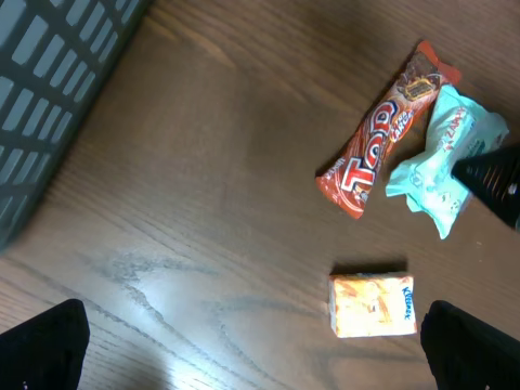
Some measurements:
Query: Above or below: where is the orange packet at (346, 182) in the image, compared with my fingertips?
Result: Above
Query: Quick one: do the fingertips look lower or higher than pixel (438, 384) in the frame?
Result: Higher
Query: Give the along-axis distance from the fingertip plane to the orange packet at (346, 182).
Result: 21.6 centimetres
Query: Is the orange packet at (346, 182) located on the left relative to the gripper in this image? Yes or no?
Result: No
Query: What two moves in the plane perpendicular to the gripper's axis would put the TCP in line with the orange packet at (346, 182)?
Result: 8.2 centimetres to the right / 5.5 centimetres down
